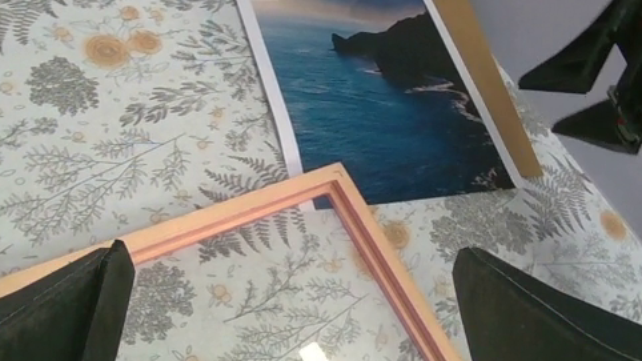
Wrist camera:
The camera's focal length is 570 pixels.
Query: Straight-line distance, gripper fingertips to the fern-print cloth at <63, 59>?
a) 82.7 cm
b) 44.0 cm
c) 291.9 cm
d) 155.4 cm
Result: b)
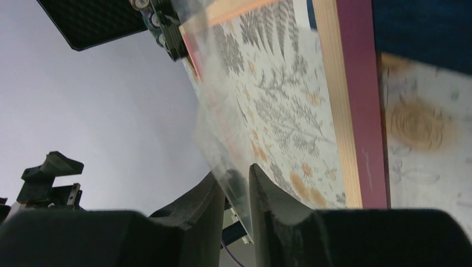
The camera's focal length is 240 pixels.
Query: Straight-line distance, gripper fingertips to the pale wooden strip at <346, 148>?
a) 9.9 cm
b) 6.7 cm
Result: b)
